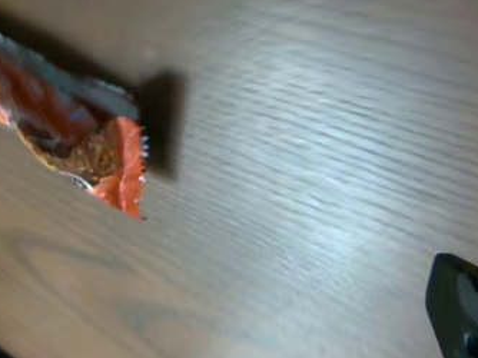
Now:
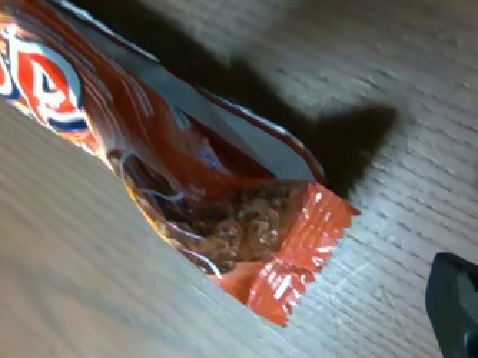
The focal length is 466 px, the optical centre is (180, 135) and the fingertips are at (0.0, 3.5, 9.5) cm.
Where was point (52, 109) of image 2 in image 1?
out of view
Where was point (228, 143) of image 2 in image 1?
[95, 106]
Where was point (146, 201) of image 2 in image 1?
[31, 144]
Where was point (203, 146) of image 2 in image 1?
[80, 110]
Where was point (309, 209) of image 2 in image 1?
[124, 132]
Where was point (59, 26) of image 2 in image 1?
out of view
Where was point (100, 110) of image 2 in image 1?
[2, 95]
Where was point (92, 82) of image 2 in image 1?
out of view
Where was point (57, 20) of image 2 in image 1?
out of view
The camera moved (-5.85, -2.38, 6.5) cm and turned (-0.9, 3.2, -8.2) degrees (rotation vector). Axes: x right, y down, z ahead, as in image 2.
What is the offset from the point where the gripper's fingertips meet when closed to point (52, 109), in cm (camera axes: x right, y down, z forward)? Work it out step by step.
Match in image 1: out of view, so can't triangulate
Estimated depth ~ 13.2 cm
Right of the camera = (x - centre x) * depth / focal length = (52 - 180) * 13.2 / 466 = -3.6 cm
Down from the camera = (y - centre y) * depth / focal length = (109 - 135) * 13.2 / 466 = -0.7 cm
From the fingertips = (right, down, depth) - fingertips = (-3.6, -0.7, 13.2) - (0.0, 3.5, 9.5) = (-3.6, -4.2, 3.7) cm
Between the fingers? no
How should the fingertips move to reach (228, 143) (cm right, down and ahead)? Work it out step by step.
Match in image 1: (95, 106)
Lens distortion: small
With the camera's turn undone = (95, 106) rotated by (0.9, -3.2, 8.2) degrees = (73, 84)
Shift in x = 73 - 228 = -155 px
Pixels from centre = 73 - 180 = -107 px
Depth = (focal length * move right - pixels from centre * move ahead) / shift = (466 * (-5.85) - (-107) * 6.5) / (-155) = (-2726.1 - (-695.5)) / (-155) = -2030.6 / (-155) = 13.1 cm
Right of the camera = (x - centre x) * depth / focal length = (228 - 180) * 13.1 / 466 = 1.3 cm
Down from the camera = (y - centre y) * depth / focal length = (143 - 135) * 13.1 / 466 = 0.2 cm
From the fingertips = (right, down, depth) - fingertips = (1.3, 0.2, 13.1) - (0.0, 3.5, 9.5) = (1.3, -3.3, 3.6) cm
Between the fingers? no
